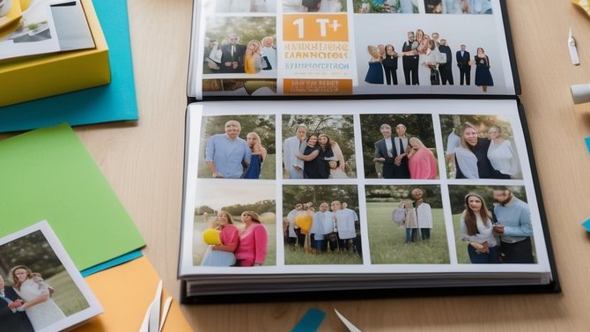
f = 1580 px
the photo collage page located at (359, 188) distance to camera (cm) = 150
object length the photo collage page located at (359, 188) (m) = 0.33
